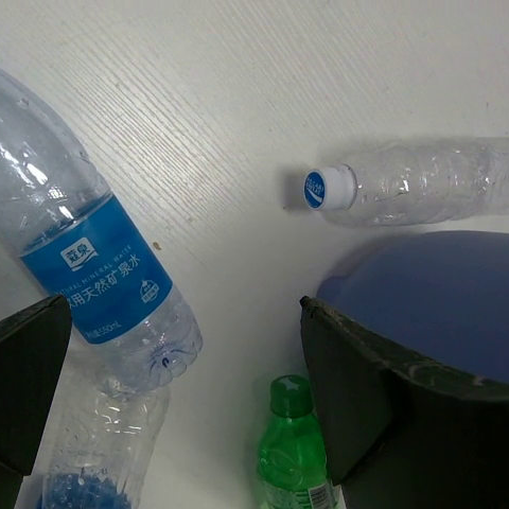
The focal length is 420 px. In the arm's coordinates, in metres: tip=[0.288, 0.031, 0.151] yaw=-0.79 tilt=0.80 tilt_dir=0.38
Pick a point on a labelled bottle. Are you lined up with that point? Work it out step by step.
Labelled bottle: pixel (35, 188)
Spot straight below the gripper: (134, 266)
Offset right in the picture ≈ -0.048 m
Offset up in the picture ≈ 0.042 m
Picture right, in the arm's axes = (cos(yaw), sin(yaw)) = (cos(-0.79), sin(-0.79)) = (0.704, -0.710)
Picture up, in the arm's axes = (-sin(yaw), cos(yaw)) = (0.710, 0.704)
Move = offset right × picture right + offset up × picture up = -0.048 × (0.704, -0.710) + 0.042 × (0.710, 0.704) = (-0.004, 0.064) m
Target = tip + move = (0.288, 0.031) + (-0.004, 0.064) = (0.284, 0.095) m
Length of the move = √((-0.004)² + 0.064²) = 0.064 m
Lined up (within 0.02 m)? 0.064 ≥ 0.02, so no
